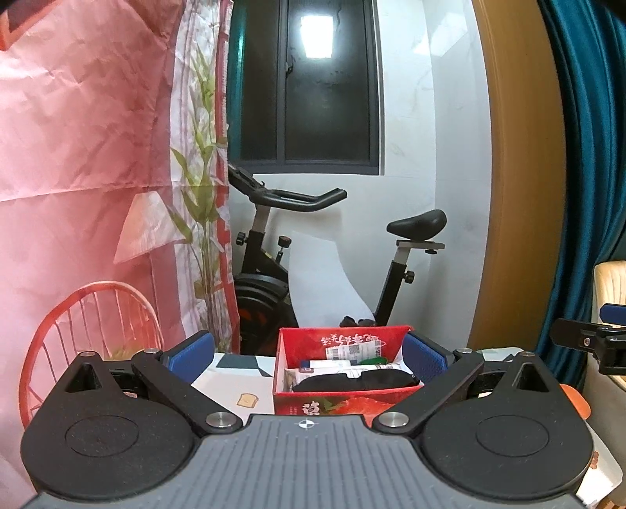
Tell me the distance from the camera to the red cardboard box at <337, 407>.
437 mm
How far into the scene is the small toast motif at <247, 400>, counting from the camera?
578 mm
What's the distance between the small toast motif at <247, 400> and the red cardboard box at <337, 407>?
234 mm
I want to know how far the surface at <362, 177> is from the camera.
1333 mm
depth check: the black eye mask at <354, 382> vs the surface at <235, 205>, which is farther
the surface at <235, 205>
what depth is the surface at <95, 365> at
73 mm
distance the surface at <174, 153> and the surface at <95, 365>
649 mm
I'm trying to figure out if the surface at <79, 324> or the surface at <174, 153> is closer to the camera. Which?
the surface at <79, 324>
